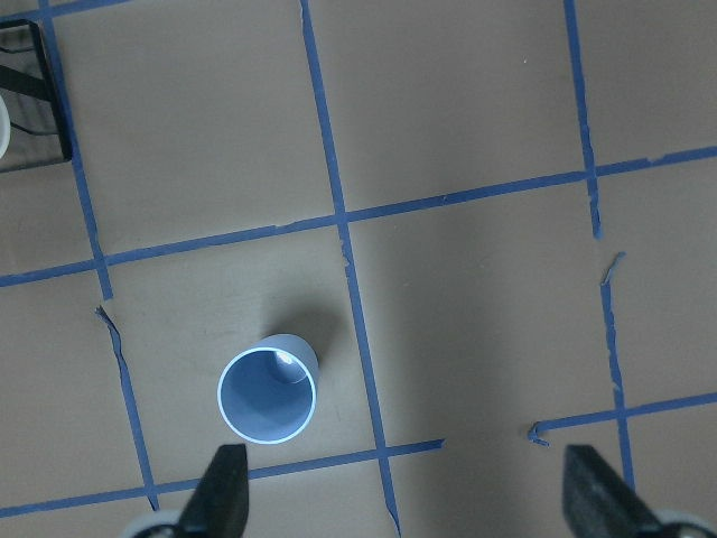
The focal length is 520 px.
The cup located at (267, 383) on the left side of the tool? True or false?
True
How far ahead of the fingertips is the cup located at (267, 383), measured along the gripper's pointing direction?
0.335 m
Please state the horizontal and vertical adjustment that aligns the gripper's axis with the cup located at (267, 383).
Left: 0.107 m and down: 0.090 m
